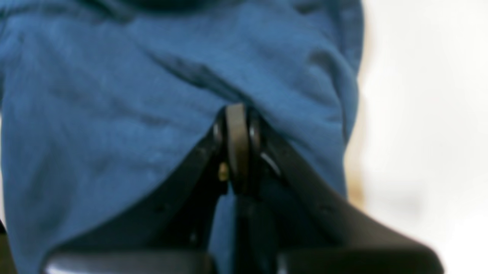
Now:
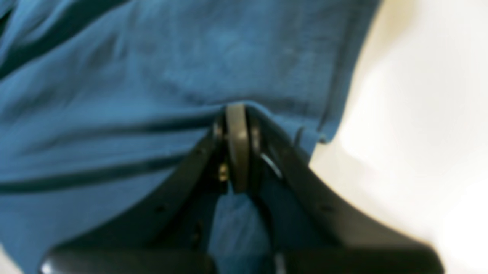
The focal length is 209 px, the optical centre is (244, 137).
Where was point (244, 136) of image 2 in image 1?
moved
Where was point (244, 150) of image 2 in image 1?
moved
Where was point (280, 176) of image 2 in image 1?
on the gripper
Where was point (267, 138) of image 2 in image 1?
on the gripper
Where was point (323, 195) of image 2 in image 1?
on the gripper
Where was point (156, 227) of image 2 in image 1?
on the gripper
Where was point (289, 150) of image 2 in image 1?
on the gripper
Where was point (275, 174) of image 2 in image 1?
on the gripper
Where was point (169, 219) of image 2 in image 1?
on the gripper
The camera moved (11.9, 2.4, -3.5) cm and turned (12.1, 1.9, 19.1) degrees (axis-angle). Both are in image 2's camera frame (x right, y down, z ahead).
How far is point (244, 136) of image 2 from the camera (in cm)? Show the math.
Same point in image 1: it moved, so can't triangulate
Depth ≈ 9.3 cm
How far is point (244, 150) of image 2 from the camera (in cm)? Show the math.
Same point in image 1: it moved, so can't triangulate
Depth ≈ 9.3 cm
